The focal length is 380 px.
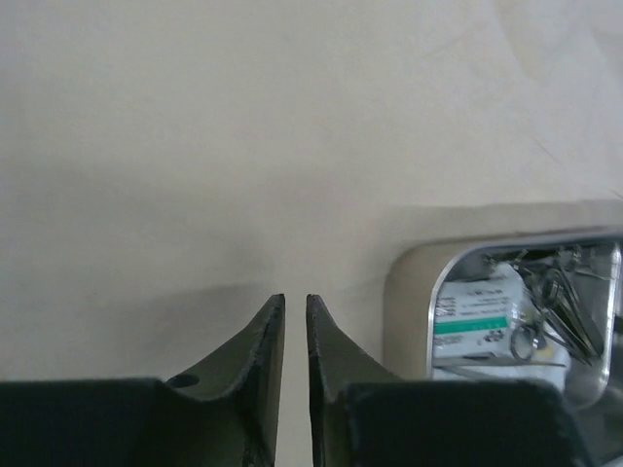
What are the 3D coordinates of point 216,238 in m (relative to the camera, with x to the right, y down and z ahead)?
(-0.045, 0.001, 0.169)

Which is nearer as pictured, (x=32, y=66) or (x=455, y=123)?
(x=32, y=66)

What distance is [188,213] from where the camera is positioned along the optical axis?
0.535ft

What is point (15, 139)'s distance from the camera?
136 millimetres

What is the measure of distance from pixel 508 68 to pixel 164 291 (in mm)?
230

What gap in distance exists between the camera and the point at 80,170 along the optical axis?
0.14 meters

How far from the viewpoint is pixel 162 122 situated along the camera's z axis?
15.5 centimetres

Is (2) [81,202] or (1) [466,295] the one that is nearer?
(2) [81,202]

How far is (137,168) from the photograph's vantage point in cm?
15.3

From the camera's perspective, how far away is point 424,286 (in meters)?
0.17

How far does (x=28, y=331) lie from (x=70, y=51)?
4.23 inches

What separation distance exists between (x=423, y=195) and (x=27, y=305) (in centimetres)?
19.1

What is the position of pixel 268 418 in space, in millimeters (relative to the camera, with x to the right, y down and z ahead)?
(-15, 55, 113)

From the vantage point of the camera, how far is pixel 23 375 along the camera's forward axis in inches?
5.75

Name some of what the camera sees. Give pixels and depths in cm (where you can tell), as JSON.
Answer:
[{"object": "clear packet", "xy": [472, 316]}, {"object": "cloth", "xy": [243, 146], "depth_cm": 16.9}, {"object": "tray", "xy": [506, 243]}]

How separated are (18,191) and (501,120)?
0.25 metres

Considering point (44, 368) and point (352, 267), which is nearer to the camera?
point (44, 368)

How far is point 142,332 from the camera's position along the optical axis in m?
0.16
